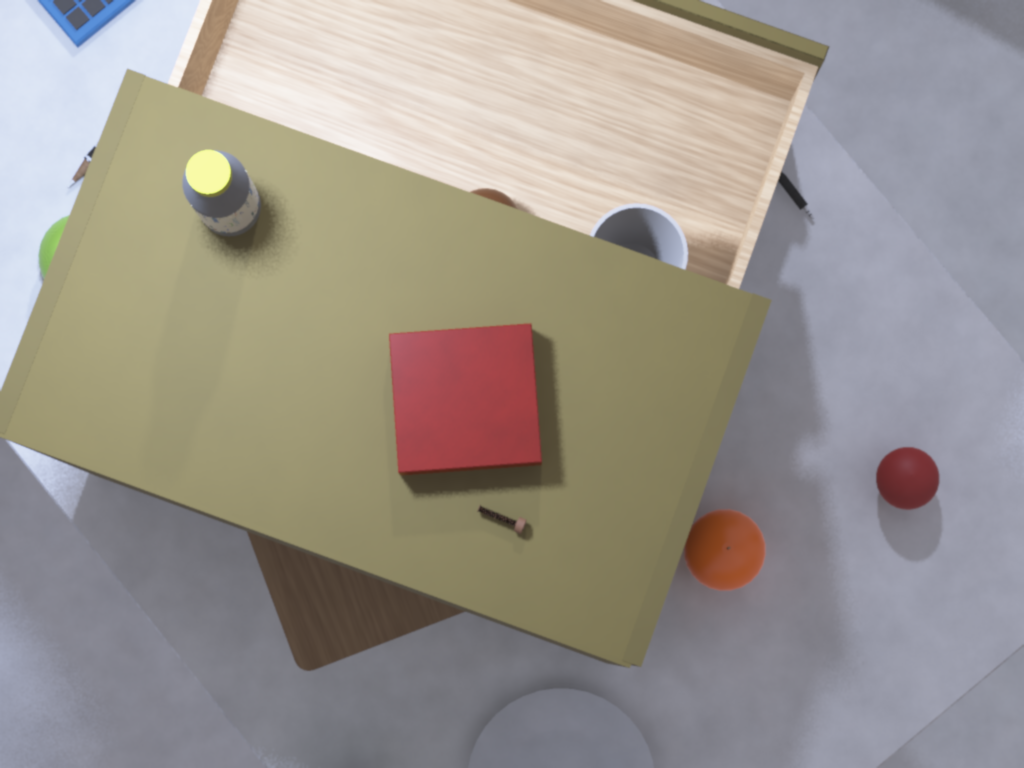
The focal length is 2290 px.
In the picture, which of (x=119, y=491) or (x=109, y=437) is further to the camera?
(x=119, y=491)

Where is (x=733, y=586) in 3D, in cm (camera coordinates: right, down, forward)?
(19.6, 18.0, 202.7)

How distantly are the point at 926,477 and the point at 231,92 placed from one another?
701 mm

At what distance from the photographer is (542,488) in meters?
1.67

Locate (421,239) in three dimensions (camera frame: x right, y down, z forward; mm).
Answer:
(-67, -107, 1691)

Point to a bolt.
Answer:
(503, 518)

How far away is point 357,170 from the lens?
5.567ft

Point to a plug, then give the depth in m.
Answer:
(794, 194), 2.107 m

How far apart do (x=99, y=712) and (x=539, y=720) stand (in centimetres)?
86.0

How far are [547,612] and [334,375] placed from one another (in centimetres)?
23.3

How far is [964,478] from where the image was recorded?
6.844 ft

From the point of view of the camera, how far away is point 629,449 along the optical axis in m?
1.67

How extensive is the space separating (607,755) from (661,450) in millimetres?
475

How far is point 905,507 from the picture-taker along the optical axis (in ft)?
6.71

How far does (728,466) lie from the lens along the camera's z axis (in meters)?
2.09

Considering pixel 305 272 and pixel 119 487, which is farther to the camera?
pixel 119 487

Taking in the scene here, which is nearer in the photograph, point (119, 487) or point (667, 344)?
point (667, 344)

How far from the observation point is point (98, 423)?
167.5cm

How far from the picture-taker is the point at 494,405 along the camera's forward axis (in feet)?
5.41
